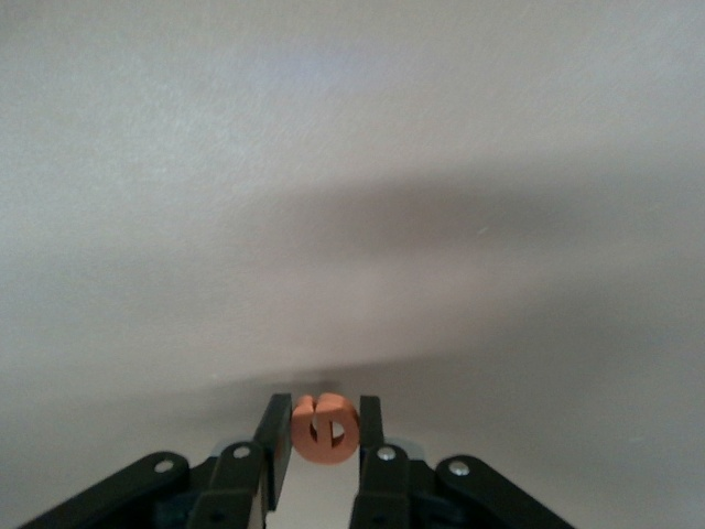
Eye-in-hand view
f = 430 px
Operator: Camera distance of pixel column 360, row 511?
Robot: 89 mm
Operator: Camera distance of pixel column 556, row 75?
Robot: 153 mm
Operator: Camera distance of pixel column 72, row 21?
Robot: 154 mm
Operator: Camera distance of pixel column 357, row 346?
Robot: 177 mm
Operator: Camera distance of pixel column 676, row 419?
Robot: 181 mm
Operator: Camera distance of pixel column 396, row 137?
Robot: 159 mm
